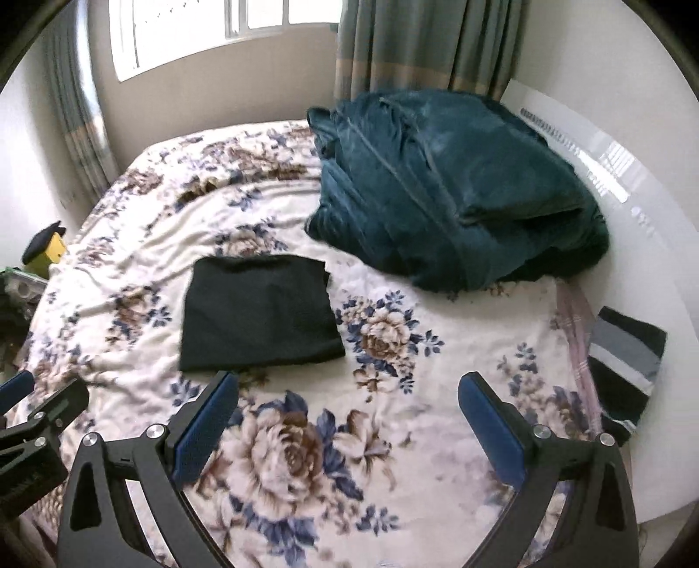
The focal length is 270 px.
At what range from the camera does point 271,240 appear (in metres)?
0.57

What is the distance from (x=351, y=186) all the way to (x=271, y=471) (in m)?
0.60

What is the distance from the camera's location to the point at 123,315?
0.42 meters

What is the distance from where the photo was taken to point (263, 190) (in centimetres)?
65.7

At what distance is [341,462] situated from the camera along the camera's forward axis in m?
0.33

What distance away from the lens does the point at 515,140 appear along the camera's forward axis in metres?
0.45

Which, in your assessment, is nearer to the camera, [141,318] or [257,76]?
[141,318]

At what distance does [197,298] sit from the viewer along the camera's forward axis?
426mm

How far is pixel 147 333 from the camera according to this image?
40.8cm

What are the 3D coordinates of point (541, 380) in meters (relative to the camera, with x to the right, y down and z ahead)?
(0.377, 0.165, 0.410)

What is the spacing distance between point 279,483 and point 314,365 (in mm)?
197

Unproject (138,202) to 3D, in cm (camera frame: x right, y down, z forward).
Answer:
(-71.2, -32.0, 64.6)

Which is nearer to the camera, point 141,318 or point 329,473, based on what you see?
point 329,473

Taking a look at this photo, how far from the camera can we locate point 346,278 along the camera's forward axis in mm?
525

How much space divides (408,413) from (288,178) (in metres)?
0.66

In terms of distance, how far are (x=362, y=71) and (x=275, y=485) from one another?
145.5cm

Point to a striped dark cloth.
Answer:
[625,358]

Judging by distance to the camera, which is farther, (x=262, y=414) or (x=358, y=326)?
(x=358, y=326)
